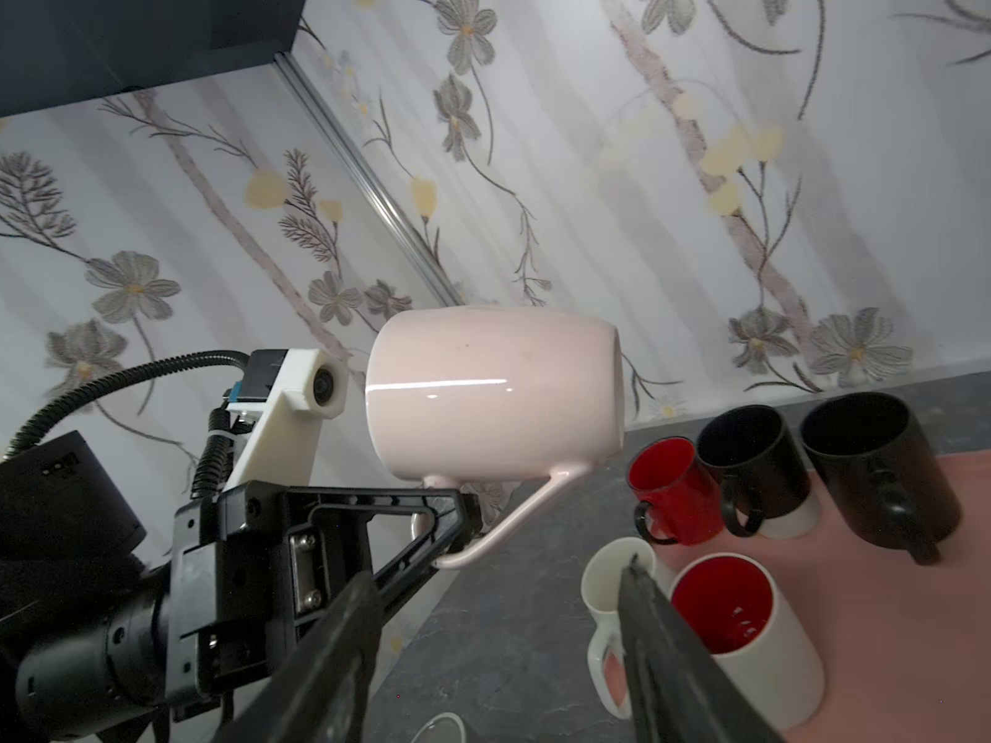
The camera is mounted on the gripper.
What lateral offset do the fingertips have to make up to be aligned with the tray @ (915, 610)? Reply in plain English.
Around 31.4 cm right.
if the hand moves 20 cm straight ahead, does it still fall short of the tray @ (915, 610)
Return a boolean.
False
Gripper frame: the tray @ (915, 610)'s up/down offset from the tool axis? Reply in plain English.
Should be 21.1 cm down.
